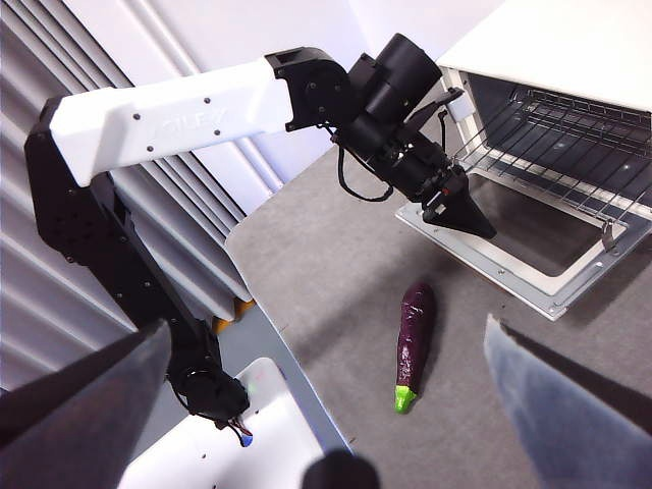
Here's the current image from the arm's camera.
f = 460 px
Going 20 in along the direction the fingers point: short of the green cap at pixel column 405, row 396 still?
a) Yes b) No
b) No
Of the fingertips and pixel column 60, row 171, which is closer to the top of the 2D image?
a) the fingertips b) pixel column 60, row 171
b) pixel column 60, row 171
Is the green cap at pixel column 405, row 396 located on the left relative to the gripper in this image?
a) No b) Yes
a) No
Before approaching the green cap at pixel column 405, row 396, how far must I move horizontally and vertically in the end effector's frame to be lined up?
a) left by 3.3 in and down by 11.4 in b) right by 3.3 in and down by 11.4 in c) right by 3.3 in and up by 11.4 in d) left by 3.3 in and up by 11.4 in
b) right by 3.3 in and down by 11.4 in
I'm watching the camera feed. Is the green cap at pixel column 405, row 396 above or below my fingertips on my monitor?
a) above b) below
b) below
